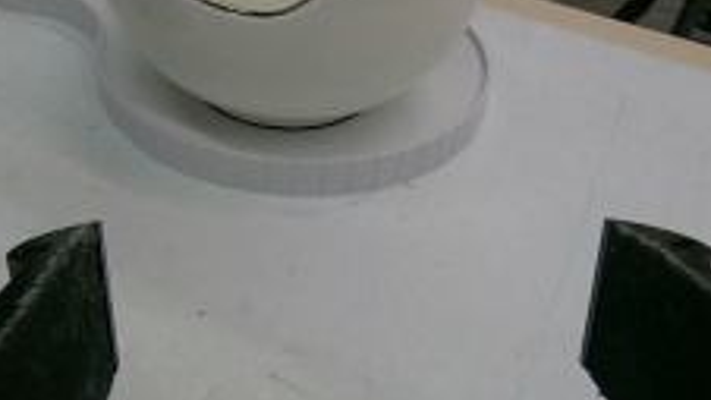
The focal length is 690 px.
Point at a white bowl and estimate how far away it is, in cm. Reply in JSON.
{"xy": [294, 17], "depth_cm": 19.2}
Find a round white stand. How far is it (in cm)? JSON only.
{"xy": [372, 152], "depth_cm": 24.7}
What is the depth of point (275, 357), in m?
0.20
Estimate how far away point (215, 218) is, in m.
0.24
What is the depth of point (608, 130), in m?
0.29
